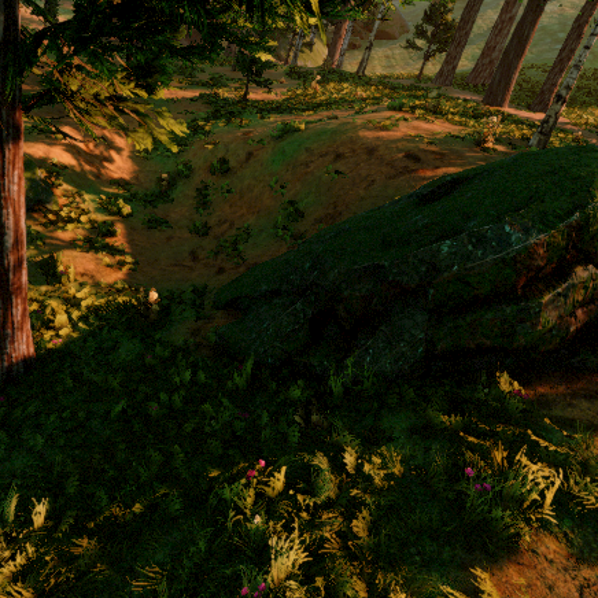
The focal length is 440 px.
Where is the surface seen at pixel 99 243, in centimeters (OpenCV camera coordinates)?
(-473, -135, 1013)

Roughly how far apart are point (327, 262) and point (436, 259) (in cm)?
162

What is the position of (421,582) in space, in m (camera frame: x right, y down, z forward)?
(0.87, 2.01, 3.41)

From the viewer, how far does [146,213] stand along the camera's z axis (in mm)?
12277

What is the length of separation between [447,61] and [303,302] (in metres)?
23.9

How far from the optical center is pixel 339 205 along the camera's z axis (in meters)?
9.69

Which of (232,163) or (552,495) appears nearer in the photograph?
(552,495)

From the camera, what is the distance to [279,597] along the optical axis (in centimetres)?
339

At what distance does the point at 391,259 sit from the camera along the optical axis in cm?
472

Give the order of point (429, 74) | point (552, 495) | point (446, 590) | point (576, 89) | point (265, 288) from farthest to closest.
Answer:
point (429, 74) > point (576, 89) > point (265, 288) > point (552, 495) > point (446, 590)

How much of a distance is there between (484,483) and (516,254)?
2050 mm

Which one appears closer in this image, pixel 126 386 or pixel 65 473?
pixel 65 473

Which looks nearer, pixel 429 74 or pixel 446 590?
pixel 446 590

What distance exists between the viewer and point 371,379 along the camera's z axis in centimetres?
490

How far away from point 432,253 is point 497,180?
1.43m

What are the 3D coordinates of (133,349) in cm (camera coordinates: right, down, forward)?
(-285, 82, 757)

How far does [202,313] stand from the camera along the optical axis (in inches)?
331

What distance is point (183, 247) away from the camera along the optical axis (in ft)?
36.9

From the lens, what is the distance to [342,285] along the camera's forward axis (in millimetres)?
5221

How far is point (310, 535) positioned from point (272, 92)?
2052cm

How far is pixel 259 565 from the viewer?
141 inches

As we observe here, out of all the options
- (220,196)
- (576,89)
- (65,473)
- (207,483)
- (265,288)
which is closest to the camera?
(207,483)

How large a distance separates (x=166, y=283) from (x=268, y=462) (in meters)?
6.15
